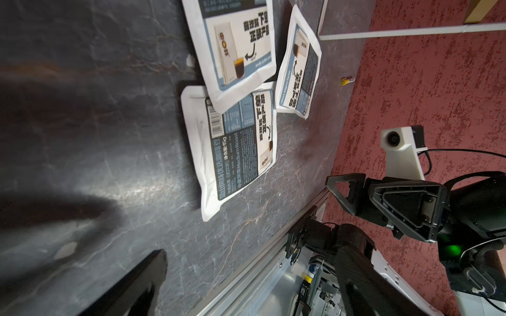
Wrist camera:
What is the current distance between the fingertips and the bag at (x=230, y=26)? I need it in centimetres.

Roughly 13.4 cm

